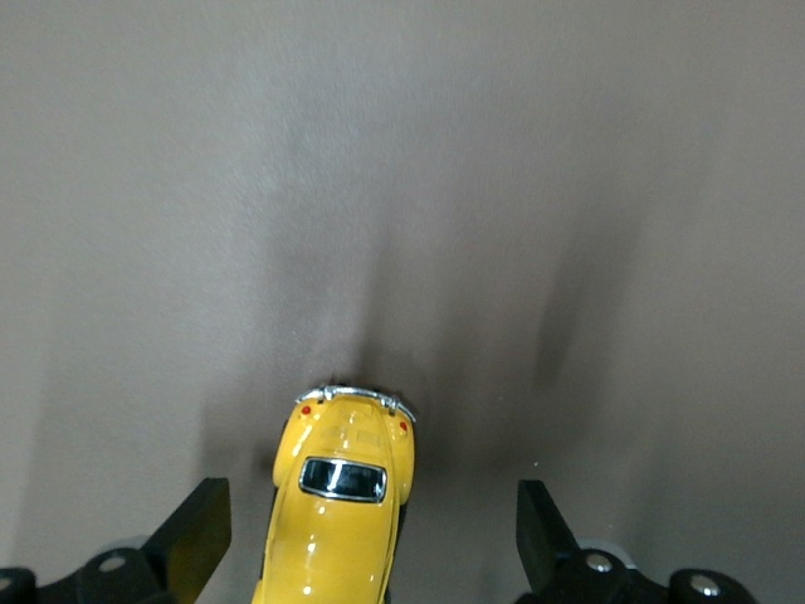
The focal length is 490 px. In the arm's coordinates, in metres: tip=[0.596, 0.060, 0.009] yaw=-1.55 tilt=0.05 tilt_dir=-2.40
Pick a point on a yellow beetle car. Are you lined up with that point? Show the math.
Yellow beetle car: pixel (345, 453)
Spot straight below the gripper: (375, 491)
Gap right in the picture ≈ -0.008 m
Gap up in the picture ≈ 0.022 m
Picture right, in the arm's axes = (cos(yaw), sin(yaw)) = (cos(-1.55), sin(-1.55)) = (0.021, -1.000)
Picture up, in the arm's axes = (-sin(yaw), cos(yaw)) = (1.000, 0.021)
Move = gap right × picture right + gap up × picture up = -0.008 × (0.021, -1.000) + 0.022 × (1.000, 0.021) = (0.022, 0.008) m
New position = tip + move = (0.596, 0.060) + (0.022, 0.008) = (0.618, 0.068) m
Distance to move = √(0.022² + 0.008²) = 0.023 m
Lined up (within 0.02 m)? 0.023 ≥ 0.02, so no
